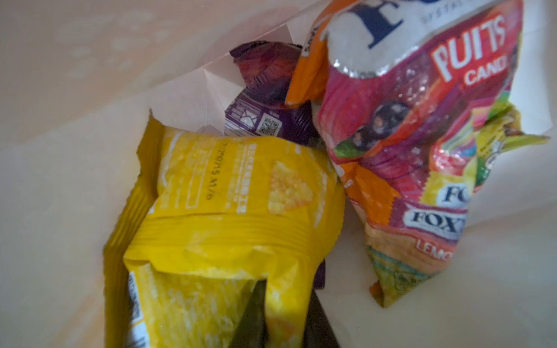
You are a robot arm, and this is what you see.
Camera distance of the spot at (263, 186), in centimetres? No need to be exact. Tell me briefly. About 9 cm from the camera.
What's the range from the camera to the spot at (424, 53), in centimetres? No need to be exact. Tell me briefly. Estimated at 6 cm.
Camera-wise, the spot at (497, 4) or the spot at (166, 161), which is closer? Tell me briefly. Going with the spot at (497, 4).
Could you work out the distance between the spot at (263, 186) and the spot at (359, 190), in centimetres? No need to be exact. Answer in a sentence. I'd say 4 cm.
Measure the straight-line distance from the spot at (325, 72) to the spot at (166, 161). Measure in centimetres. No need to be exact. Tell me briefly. Roughly 8 cm in a straight line.
